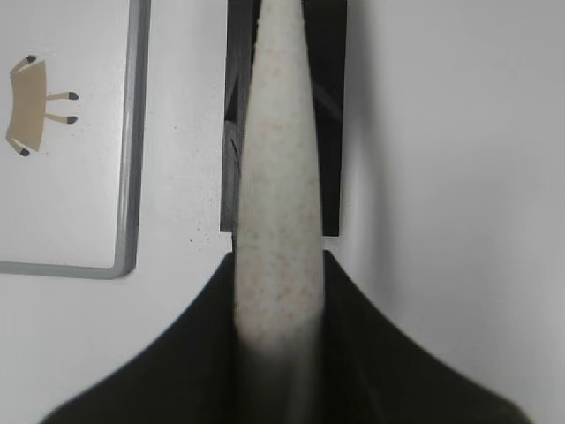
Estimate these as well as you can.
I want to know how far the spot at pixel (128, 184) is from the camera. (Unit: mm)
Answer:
289mm
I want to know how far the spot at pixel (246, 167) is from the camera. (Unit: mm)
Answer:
95mm
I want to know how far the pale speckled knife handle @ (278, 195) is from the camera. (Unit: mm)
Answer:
89mm
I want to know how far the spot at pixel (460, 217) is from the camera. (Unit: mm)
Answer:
284mm
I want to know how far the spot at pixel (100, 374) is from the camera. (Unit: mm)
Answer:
297mm
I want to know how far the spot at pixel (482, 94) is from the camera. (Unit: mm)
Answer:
283mm
